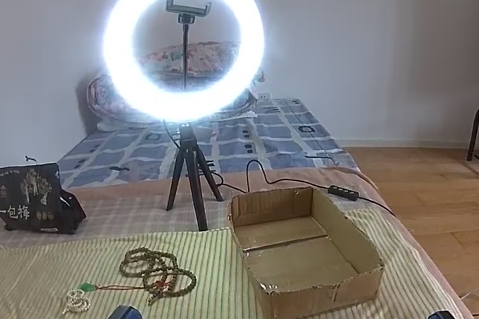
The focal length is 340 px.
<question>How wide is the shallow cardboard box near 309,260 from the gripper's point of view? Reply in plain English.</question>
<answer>In reality, the shallow cardboard box near 309,260 is 7.4 inches wide.</answer>
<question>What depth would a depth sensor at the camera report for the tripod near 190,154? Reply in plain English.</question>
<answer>Measured from the camera, the tripod near 190,154 is 23.7 inches away.</answer>
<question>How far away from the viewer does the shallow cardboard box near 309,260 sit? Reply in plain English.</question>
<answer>Relative to the camera, the shallow cardboard box near 309,260 sits at a depth of 20.9 inches.</answer>
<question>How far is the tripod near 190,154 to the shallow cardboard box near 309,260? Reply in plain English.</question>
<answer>The real-world distance between the tripod near 190,154 and the shallow cardboard box near 309,260 is approximately 11.3 inches.</answer>
